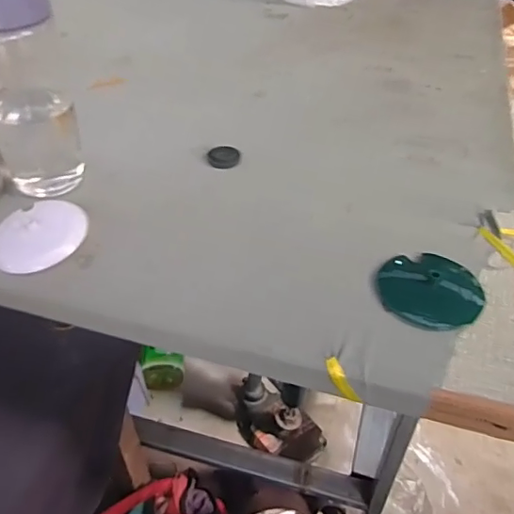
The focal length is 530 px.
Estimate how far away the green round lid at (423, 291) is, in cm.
38.7
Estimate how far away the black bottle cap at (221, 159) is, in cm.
51.6
